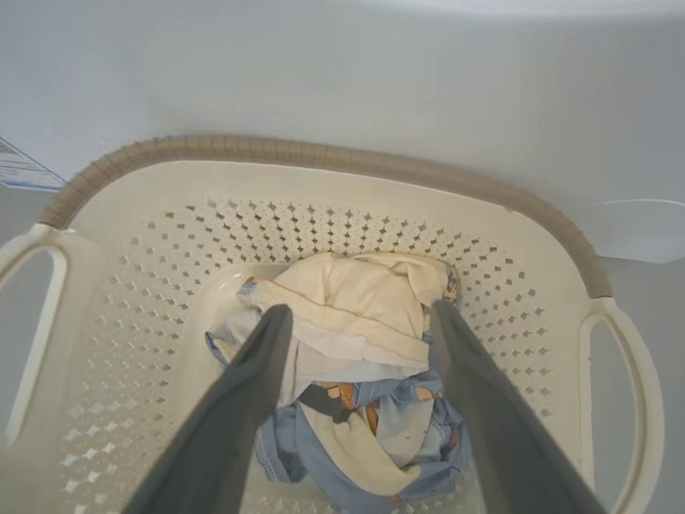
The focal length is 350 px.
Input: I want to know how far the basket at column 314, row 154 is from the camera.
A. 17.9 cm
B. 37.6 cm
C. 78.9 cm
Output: A
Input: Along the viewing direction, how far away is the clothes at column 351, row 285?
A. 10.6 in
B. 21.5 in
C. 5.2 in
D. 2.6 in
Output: A
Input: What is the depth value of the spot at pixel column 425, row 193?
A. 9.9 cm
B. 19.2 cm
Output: B
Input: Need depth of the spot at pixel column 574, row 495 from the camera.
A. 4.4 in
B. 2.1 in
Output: B
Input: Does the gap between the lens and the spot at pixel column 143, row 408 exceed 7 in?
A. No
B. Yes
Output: B
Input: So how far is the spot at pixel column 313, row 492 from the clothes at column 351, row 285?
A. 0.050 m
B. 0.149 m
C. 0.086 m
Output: B
